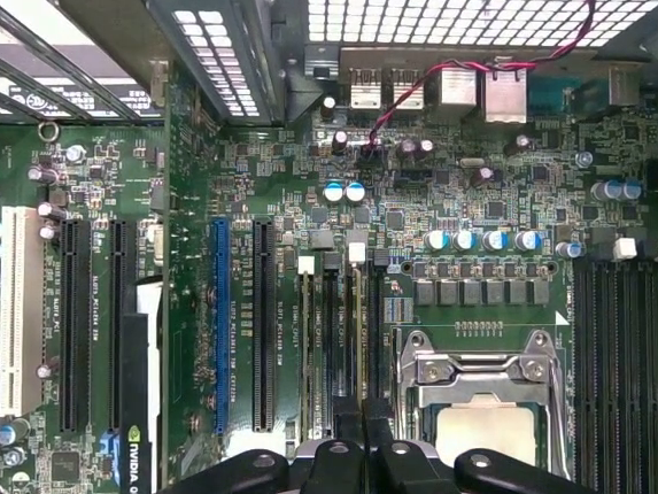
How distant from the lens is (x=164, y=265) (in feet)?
0.425

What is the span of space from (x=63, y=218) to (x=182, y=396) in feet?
0.346

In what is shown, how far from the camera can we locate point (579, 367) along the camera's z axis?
0.668 ft

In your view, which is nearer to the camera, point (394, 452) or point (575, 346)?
point (394, 452)

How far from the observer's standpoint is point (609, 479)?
0.662ft

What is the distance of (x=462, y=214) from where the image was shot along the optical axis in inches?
8.06

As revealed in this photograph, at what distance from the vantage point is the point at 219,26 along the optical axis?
114 millimetres

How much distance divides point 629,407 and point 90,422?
0.238m

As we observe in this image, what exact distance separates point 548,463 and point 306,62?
0.653ft

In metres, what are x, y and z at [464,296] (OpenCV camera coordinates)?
(0.059, 0.022, 0.198)

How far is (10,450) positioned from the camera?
19.6 centimetres

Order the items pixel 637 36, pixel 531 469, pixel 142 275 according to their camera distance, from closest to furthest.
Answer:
pixel 531 469, pixel 637 36, pixel 142 275

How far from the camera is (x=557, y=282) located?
20.5 centimetres

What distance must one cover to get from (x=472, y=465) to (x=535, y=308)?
0.387 feet

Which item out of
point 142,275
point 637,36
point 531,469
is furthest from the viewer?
point 142,275

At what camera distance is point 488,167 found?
0.206 m

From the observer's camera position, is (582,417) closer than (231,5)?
No

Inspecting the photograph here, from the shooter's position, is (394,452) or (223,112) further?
(223,112)

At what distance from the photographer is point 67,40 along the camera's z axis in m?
0.126

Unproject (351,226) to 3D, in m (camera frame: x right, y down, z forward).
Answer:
(0.010, -0.009, 0.203)

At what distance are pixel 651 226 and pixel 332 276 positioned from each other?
150 mm

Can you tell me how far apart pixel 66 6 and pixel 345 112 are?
0.392 ft

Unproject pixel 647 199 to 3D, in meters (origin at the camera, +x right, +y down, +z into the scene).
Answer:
(0.147, -0.022, 0.208)
